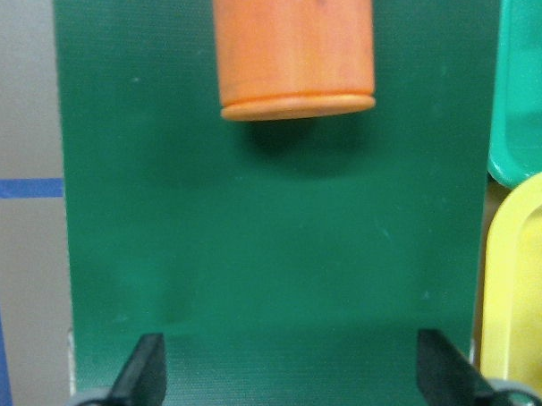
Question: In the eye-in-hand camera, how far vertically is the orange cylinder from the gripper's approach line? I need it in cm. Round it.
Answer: up: 10

